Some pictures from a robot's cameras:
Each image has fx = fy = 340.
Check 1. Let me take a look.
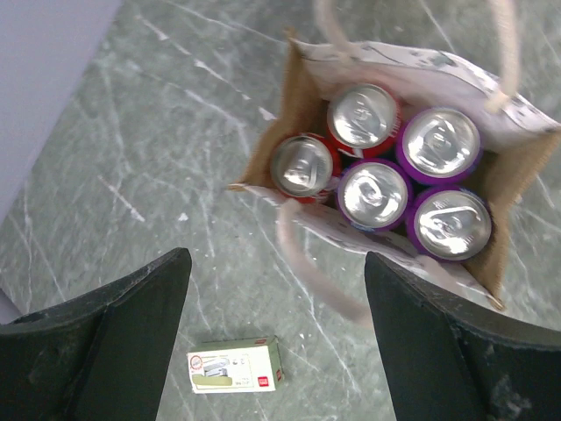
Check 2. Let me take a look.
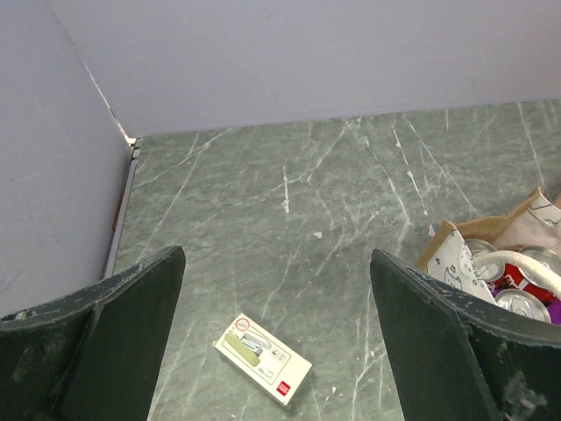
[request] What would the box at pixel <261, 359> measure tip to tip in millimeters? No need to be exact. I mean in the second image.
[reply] About 110 mm, I think.
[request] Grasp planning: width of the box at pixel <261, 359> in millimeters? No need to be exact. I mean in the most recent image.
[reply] The box at pixel <261, 359>: about 53 mm.
